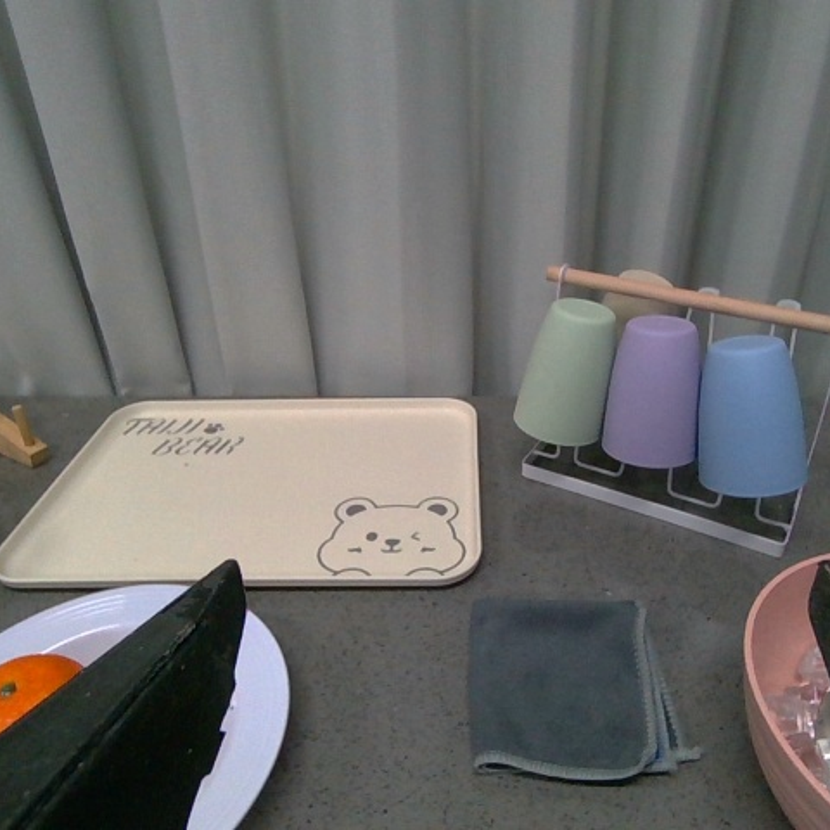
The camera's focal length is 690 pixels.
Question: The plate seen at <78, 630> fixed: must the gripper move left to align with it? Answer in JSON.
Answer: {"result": true}

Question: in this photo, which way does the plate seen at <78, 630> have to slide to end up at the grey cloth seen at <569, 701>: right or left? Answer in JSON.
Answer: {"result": "right"}

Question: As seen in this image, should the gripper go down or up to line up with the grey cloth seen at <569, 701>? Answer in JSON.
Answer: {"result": "down"}

